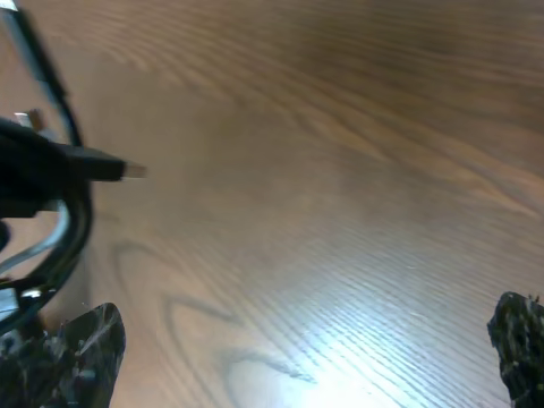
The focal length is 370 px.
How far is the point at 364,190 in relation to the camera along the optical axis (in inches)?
11.18

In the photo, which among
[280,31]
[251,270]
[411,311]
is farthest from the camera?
[280,31]

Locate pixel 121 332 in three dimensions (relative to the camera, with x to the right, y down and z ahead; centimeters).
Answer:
(-3.9, 3.4, 9.9)

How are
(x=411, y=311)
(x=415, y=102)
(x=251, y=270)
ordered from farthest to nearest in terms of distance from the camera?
1. (x=251, y=270)
2. (x=415, y=102)
3. (x=411, y=311)

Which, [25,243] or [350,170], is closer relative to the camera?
[350,170]

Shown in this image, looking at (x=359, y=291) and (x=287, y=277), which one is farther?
(x=287, y=277)

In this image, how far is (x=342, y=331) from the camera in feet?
0.907

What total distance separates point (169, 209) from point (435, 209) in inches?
11.03

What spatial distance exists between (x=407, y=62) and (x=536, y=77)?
0.295 ft

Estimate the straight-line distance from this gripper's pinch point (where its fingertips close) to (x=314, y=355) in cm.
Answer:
21.2

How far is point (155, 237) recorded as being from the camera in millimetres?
421

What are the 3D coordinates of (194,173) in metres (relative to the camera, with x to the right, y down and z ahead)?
(-0.082, -0.032, 0.400)

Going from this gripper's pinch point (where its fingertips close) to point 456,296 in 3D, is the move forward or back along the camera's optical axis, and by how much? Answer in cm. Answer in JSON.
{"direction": "forward", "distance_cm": 14.0}

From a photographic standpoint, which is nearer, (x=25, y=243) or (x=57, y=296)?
(x=57, y=296)

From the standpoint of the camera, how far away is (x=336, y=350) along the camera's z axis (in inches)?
10.93

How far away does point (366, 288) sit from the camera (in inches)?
10.67

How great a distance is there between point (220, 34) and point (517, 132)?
319mm

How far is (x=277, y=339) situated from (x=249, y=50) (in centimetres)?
28.3

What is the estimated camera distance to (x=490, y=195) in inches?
9.13

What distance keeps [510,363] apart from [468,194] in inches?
7.14

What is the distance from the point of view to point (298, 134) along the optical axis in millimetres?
329

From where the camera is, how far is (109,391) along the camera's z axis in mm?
93

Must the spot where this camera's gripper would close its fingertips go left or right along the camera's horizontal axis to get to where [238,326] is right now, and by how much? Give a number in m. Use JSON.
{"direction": "left", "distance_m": 0.036}

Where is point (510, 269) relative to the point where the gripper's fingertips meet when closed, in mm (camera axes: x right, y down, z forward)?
(143, 7, 124)

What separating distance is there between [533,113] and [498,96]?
0.025 meters

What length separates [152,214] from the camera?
1.411 ft

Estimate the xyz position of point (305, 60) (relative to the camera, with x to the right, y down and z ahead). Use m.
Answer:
(0.031, -0.133, 0.338)
